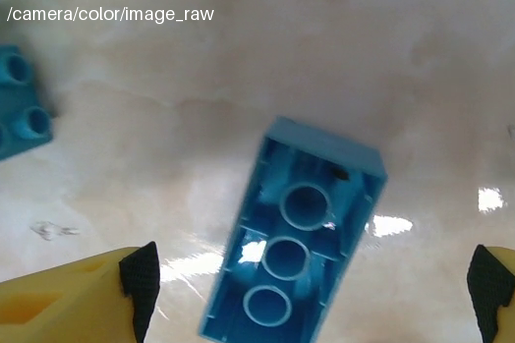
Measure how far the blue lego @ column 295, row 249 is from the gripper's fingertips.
1.3 centimetres.
